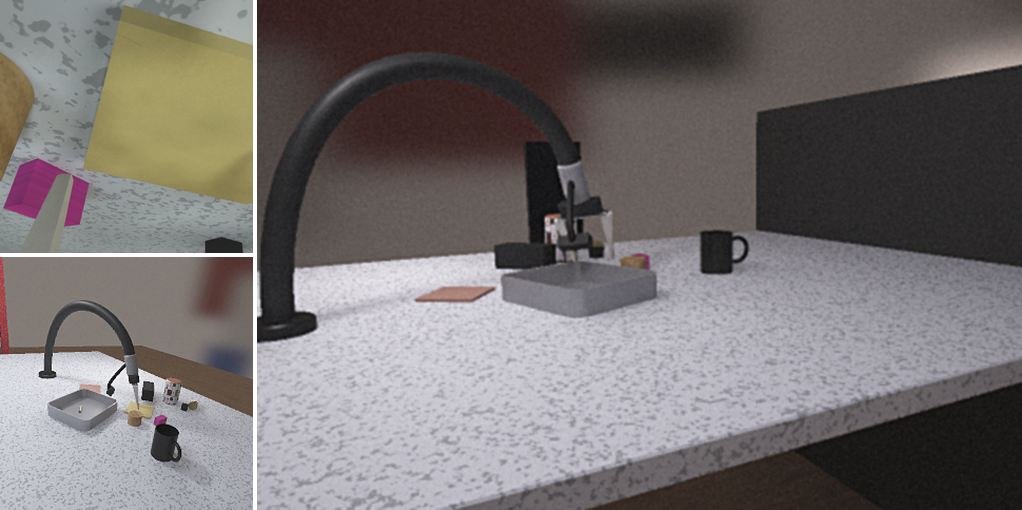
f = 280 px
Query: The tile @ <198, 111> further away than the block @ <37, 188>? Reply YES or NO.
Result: NO
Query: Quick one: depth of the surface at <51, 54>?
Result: 10.5 cm
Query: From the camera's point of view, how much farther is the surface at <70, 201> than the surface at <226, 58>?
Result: 10.7 cm
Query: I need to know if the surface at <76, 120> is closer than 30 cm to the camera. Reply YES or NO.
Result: YES
